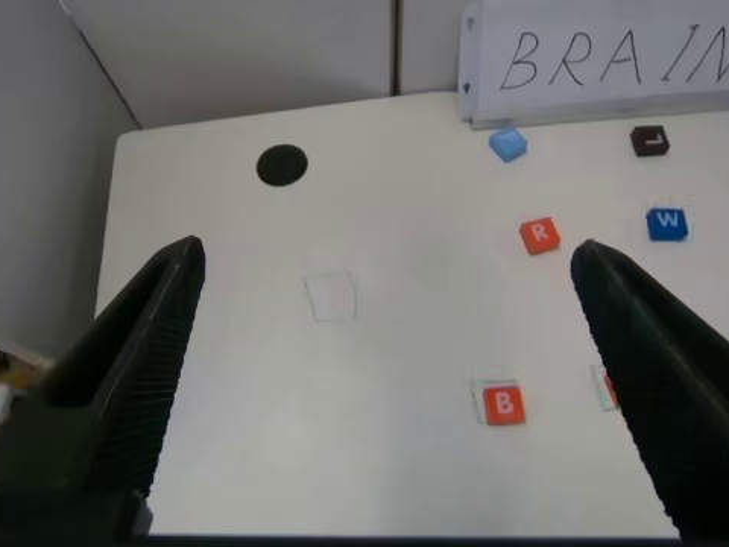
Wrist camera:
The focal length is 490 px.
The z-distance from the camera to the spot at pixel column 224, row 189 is 0.543 m.
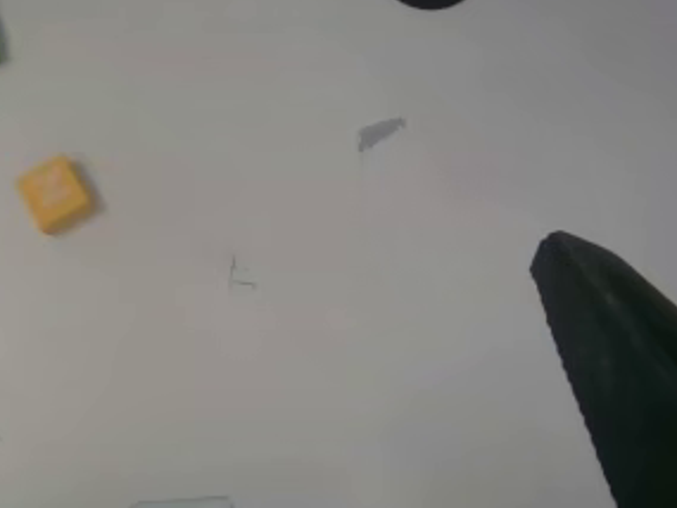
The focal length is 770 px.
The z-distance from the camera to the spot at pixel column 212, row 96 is 0.411 m.
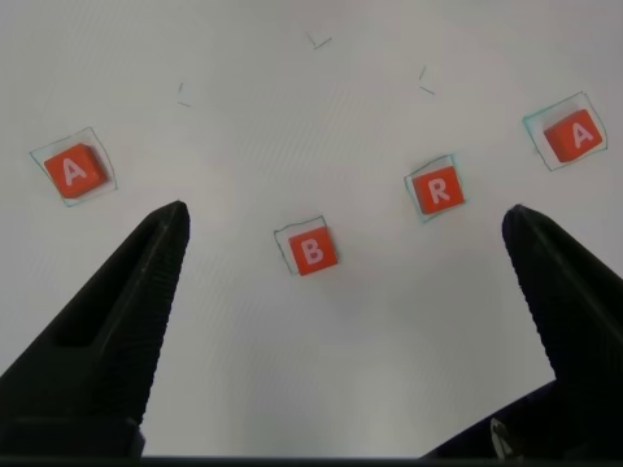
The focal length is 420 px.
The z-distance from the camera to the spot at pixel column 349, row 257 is 0.326 m.
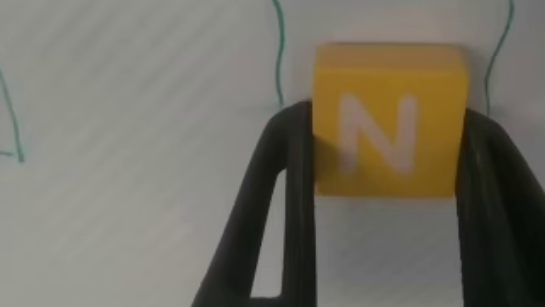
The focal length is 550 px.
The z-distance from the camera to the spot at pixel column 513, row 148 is 0.101 m.
